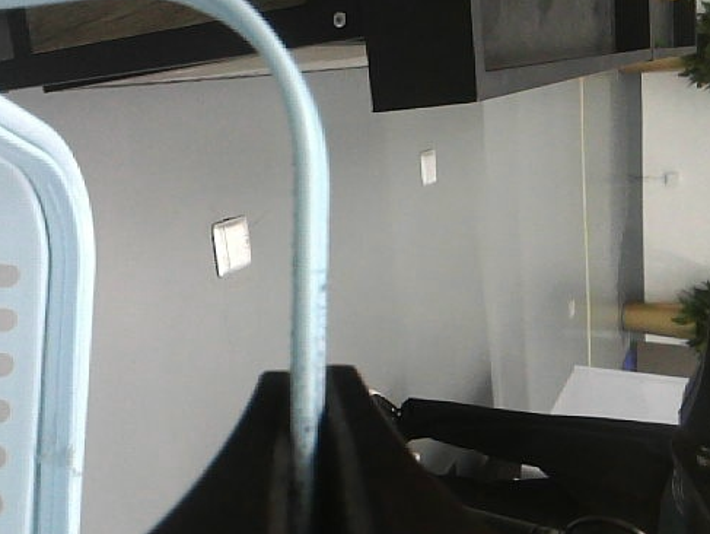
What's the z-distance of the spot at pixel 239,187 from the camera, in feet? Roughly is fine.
about 5 ft
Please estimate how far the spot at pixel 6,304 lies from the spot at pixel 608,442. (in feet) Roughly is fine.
about 6 ft
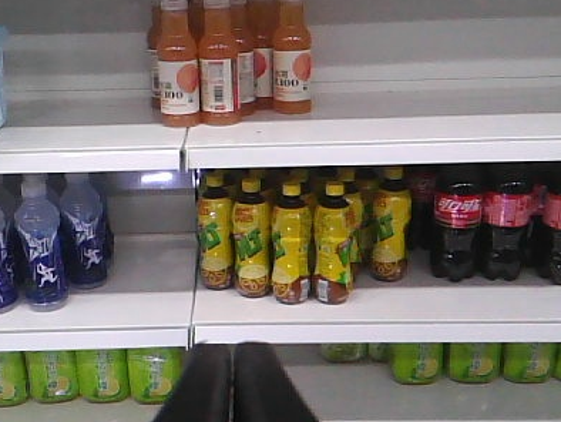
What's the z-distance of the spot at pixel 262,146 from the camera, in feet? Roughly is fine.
about 3 ft
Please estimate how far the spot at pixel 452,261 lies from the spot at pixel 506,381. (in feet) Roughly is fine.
about 1 ft
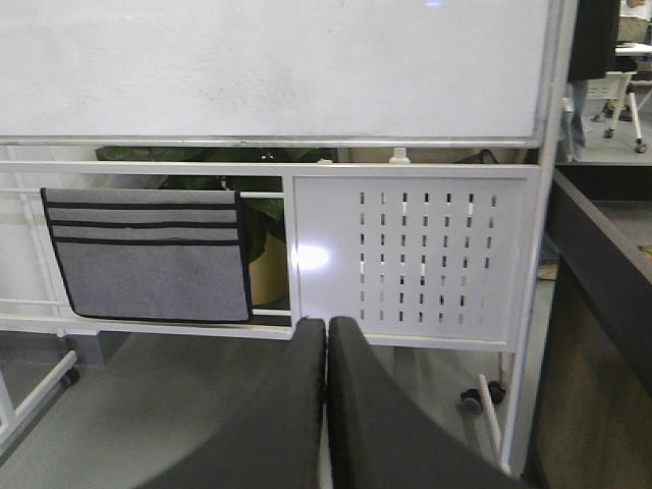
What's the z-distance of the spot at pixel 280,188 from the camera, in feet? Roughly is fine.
about 3 ft
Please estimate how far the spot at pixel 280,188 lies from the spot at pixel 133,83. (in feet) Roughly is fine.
about 1 ft
